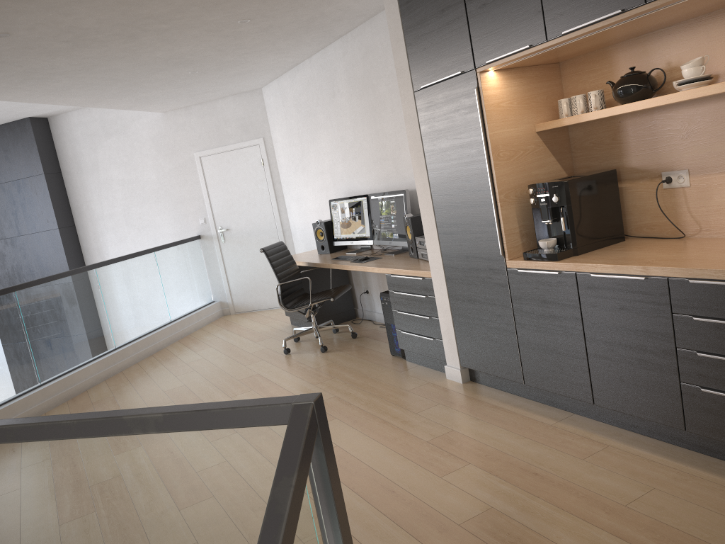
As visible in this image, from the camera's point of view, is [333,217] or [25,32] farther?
[333,217]

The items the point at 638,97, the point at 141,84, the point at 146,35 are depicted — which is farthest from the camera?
the point at 141,84

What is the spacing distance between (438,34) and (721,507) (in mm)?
2682

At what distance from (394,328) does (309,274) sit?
1.73 meters

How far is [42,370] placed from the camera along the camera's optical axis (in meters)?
5.50

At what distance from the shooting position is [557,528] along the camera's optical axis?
2416 millimetres

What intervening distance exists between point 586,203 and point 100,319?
193 inches

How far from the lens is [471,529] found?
8.25 feet

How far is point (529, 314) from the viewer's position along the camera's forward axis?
3431mm

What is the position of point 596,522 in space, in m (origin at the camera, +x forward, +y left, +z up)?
(2.41, -0.90, -0.96)

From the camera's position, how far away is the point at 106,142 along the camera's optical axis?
8271 mm

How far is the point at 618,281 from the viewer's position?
2857mm

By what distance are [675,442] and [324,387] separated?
2435 mm

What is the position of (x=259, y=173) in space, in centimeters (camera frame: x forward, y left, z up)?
(776, 127, 122)

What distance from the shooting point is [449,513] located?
265 centimetres

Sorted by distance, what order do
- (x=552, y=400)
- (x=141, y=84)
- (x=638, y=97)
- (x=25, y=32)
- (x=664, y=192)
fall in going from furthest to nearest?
(x=141, y=84)
(x=25, y=32)
(x=552, y=400)
(x=664, y=192)
(x=638, y=97)

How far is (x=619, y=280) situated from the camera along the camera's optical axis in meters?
2.85

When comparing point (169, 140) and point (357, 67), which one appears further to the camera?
point (169, 140)

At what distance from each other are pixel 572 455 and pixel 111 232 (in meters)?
7.25

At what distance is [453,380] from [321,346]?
5.42 ft

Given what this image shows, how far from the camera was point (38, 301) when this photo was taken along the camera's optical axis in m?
5.55

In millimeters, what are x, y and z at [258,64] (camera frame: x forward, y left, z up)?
(6145, 1022, 2027)

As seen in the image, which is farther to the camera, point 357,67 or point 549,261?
point 357,67
